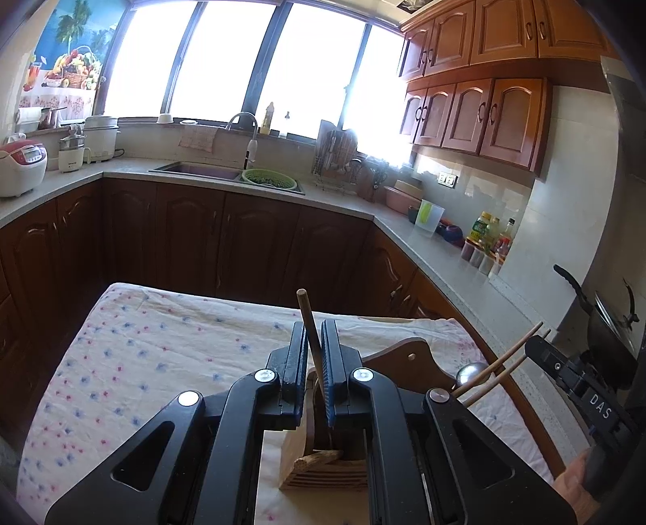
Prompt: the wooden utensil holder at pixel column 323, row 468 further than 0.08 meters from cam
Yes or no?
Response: yes

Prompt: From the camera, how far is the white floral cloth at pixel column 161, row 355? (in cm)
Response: 28.3 centimeters

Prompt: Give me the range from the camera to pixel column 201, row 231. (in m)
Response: 1.107 meters

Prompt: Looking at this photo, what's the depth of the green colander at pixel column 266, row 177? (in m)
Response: 1.260 meters

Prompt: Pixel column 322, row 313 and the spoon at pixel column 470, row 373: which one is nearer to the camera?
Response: the spoon at pixel column 470, row 373

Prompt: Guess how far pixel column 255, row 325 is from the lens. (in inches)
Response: 15.3 inches

